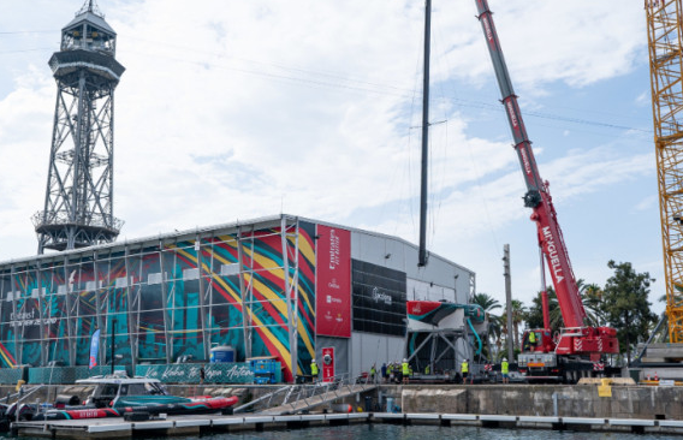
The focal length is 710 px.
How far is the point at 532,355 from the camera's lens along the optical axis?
30521mm

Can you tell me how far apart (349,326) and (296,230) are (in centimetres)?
672

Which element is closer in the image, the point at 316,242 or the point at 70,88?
the point at 316,242

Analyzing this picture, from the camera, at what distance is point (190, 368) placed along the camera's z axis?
39696 mm

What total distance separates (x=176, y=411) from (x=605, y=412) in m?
17.2

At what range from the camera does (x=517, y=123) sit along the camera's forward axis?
109 feet

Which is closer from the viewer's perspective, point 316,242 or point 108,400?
point 108,400

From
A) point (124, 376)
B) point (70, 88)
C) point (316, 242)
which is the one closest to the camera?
point (124, 376)

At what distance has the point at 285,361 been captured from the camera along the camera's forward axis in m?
37.7

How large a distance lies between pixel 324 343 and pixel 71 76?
156 ft

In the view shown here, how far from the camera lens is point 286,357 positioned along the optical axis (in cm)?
3766

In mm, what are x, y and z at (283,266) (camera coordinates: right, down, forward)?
(-3181, 2530, 38864)

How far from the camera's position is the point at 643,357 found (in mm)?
32633

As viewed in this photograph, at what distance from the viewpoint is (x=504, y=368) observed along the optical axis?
3157cm

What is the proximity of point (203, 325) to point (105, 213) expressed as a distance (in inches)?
1333

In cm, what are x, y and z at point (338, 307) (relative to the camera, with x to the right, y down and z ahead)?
(-17, 497, 4044)

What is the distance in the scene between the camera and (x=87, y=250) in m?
48.9

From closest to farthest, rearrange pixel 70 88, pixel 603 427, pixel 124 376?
pixel 603 427 → pixel 124 376 → pixel 70 88

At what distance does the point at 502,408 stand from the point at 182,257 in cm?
2260

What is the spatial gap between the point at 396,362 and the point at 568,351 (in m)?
13.2

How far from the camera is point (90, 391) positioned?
136 ft

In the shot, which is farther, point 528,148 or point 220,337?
point 220,337

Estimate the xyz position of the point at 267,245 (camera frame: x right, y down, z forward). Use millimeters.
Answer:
(-4161, 1458, 40108)
